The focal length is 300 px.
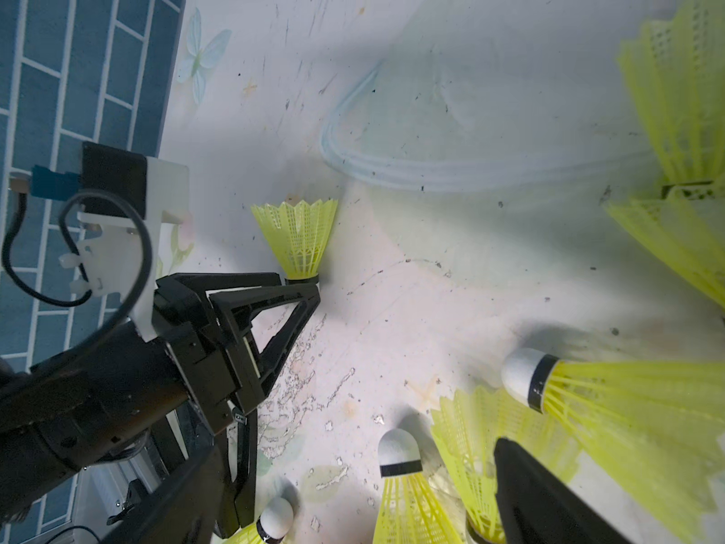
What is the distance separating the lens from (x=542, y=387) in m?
0.144

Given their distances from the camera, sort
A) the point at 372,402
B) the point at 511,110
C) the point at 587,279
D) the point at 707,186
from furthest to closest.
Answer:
the point at 372,402
the point at 511,110
the point at 587,279
the point at 707,186

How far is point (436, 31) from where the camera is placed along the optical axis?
0.211 metres

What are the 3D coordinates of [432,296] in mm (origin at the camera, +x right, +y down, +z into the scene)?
(46, 15, 202)

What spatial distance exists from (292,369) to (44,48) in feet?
1.605

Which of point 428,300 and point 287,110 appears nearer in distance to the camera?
point 428,300

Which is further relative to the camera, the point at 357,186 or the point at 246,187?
the point at 246,187

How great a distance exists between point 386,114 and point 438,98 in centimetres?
3.8

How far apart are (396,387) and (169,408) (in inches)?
5.52

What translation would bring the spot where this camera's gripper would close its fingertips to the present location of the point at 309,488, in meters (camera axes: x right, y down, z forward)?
(-0.040, 0.115, 0.155)

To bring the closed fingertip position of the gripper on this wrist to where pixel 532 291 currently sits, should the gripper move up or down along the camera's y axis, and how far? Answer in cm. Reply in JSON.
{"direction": "up", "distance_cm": 4.3}

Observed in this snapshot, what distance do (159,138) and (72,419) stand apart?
1.589ft

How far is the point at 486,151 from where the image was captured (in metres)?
0.190

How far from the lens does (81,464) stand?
5.58 inches

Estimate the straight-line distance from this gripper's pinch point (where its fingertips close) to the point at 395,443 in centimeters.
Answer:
11.0

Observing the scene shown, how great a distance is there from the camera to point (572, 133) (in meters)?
0.168

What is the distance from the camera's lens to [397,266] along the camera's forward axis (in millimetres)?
217

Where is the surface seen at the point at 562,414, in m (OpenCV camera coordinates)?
(0.090, 0.060, 0.141)

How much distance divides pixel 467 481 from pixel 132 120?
0.597 metres

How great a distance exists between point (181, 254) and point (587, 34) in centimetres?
41.2

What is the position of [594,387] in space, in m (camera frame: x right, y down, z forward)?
(0.101, 0.047, 0.138)

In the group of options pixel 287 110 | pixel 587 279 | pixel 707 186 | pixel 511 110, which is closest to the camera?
pixel 707 186

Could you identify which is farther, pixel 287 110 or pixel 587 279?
pixel 287 110

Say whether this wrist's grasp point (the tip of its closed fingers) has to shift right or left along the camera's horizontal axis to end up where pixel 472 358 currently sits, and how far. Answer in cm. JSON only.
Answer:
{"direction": "right", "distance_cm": 7.1}

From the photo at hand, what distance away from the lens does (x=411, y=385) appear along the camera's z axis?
0.207 metres

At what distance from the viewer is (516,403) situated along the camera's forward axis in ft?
0.533

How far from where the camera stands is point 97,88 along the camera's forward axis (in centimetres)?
41.5
